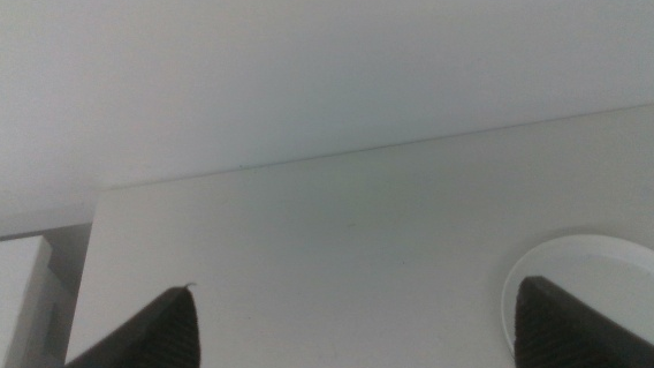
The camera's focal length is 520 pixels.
The white ledge near (6,301) has a depth from the camera of 55 cm.
The white bowl near (617,280) sits 49 cm from the camera.
The photo places the surface at (126,218) at a depth of 61 cm.
The depth of the surface at (548,232) is 55 cm.
